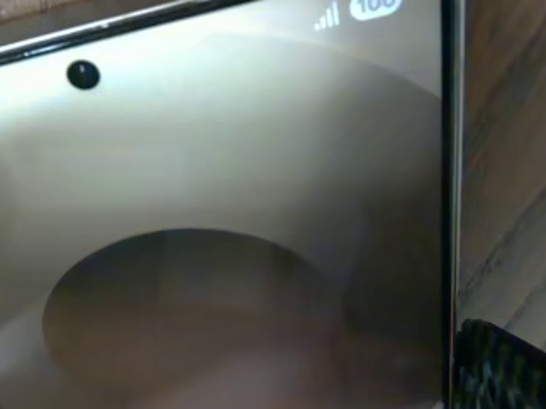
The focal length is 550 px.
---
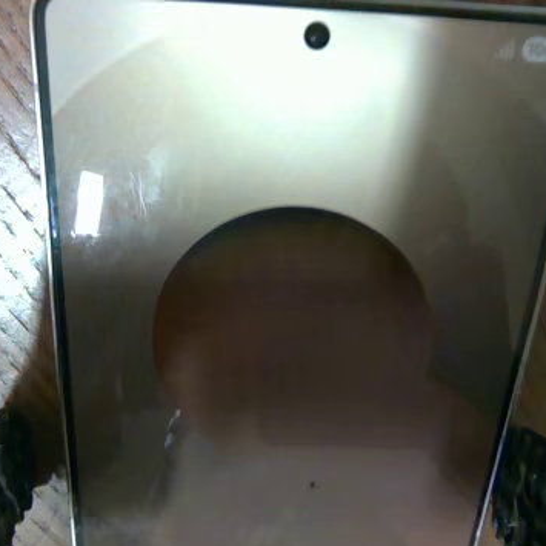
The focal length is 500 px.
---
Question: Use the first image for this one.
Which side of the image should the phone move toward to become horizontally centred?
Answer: Right.

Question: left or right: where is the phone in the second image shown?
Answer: Right.

